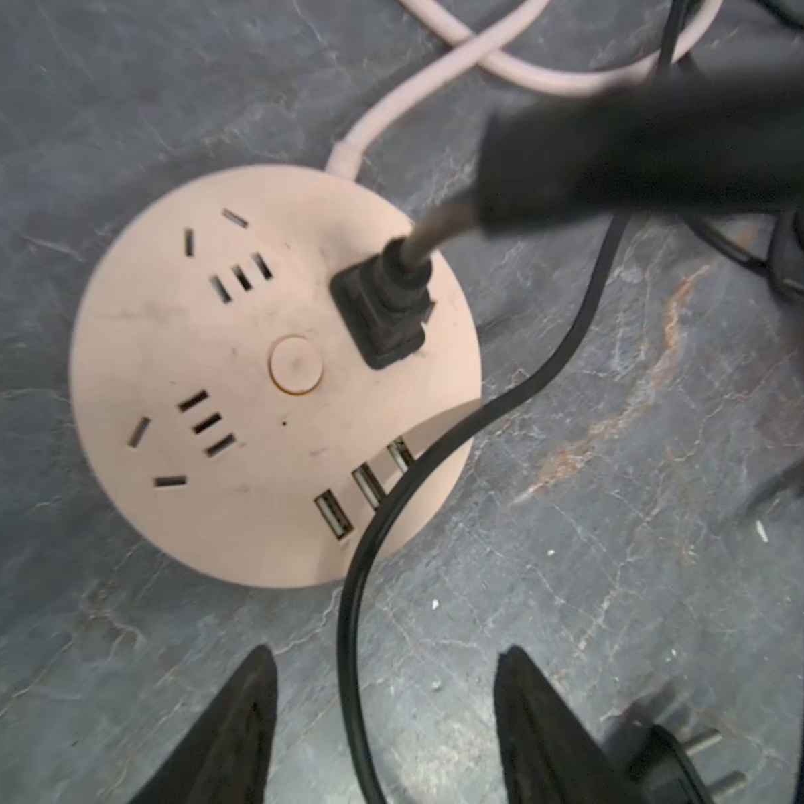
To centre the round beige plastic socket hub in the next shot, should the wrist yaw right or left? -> left
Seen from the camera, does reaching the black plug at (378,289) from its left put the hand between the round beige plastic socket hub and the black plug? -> yes
